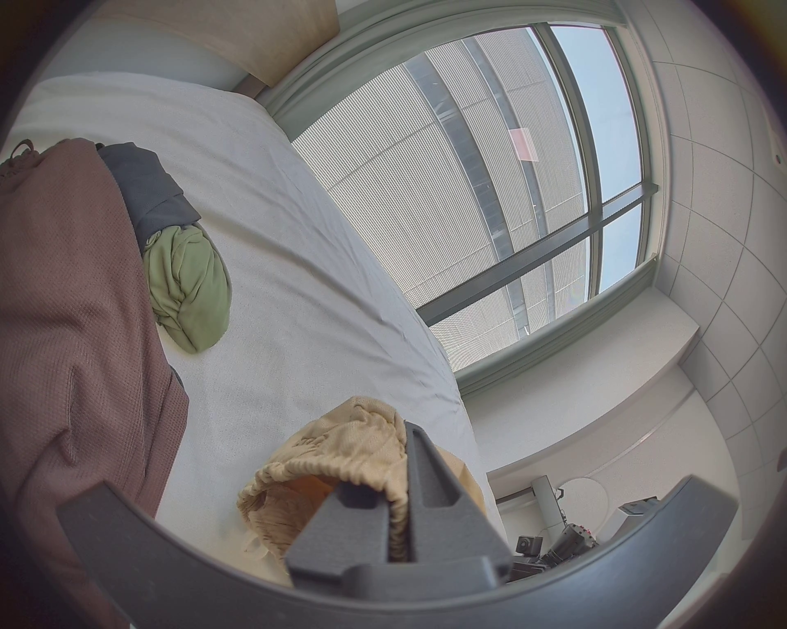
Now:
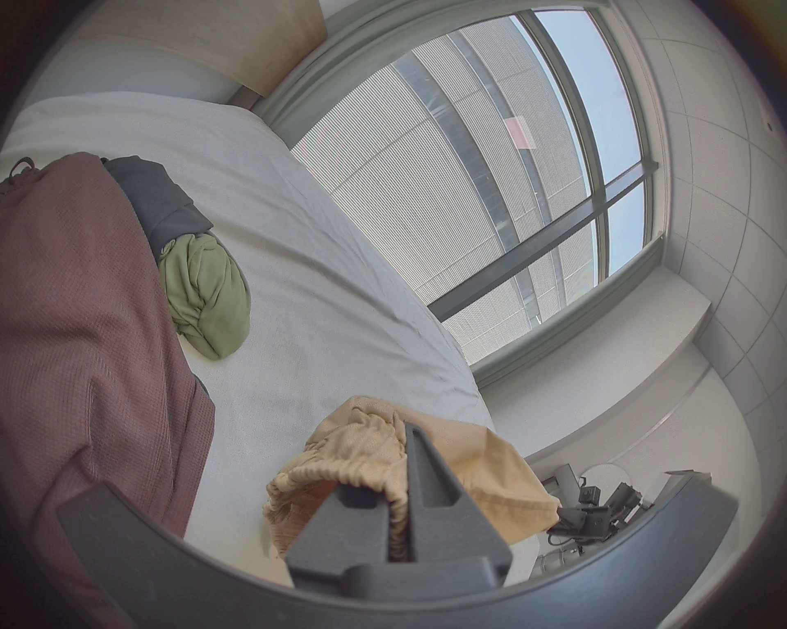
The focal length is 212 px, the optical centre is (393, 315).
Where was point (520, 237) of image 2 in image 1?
[515, 248]
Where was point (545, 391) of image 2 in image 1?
[528, 402]
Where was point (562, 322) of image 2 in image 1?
[549, 335]
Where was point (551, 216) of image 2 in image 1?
[547, 230]
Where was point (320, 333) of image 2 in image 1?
[301, 331]
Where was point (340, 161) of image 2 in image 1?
[341, 157]
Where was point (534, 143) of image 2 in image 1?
[537, 156]
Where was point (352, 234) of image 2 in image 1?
[346, 232]
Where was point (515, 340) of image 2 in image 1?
[501, 349]
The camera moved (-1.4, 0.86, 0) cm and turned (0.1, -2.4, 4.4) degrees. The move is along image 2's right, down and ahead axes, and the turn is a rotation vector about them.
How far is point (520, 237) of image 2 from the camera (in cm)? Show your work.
In image 1: (515, 248)
Lens distortion: too large to triangulate
Depth by eye ≈ 133.3 cm
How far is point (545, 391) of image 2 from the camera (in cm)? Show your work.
In image 1: (528, 402)
Lens distortion: too large to triangulate
Depth by eye ≈ 166.6 cm
